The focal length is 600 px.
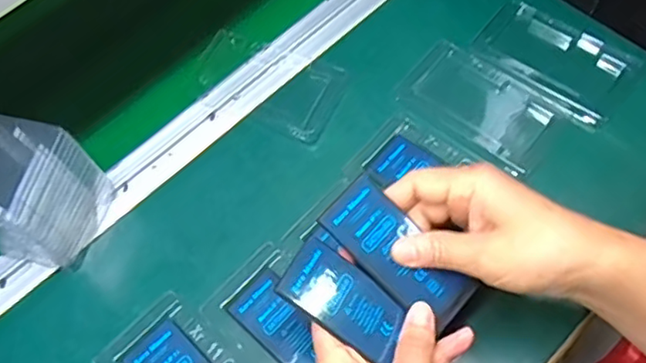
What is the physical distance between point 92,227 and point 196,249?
0.088 metres

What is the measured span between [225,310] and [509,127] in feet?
0.866

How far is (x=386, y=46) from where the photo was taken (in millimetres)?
528

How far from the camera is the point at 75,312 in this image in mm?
434

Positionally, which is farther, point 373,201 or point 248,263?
point 248,263

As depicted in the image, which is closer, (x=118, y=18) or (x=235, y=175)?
(x=235, y=175)

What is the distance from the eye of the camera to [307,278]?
35.1 cm

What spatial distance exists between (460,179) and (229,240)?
0.183 metres

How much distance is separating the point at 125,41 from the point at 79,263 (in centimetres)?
73.6

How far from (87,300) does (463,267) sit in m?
0.272

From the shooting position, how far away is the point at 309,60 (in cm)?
51.9

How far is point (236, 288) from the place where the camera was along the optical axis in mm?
427

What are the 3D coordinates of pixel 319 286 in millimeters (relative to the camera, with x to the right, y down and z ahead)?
(-2, 62, 352)

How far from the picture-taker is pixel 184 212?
46.0 centimetres

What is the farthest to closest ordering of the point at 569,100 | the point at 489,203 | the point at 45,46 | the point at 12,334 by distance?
the point at 45,46 → the point at 569,100 → the point at 12,334 → the point at 489,203

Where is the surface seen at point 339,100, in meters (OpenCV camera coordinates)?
(0.014, -0.068, 0.502)

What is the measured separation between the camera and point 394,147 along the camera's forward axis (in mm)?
479

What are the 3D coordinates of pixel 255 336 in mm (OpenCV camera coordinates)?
(-46, 107, 412)

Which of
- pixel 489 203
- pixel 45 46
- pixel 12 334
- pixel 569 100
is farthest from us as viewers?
pixel 45 46

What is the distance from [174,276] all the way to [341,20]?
0.878ft

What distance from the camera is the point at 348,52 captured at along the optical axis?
1.725 ft

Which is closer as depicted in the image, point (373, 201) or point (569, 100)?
point (373, 201)

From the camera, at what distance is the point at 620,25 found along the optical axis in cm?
52.0
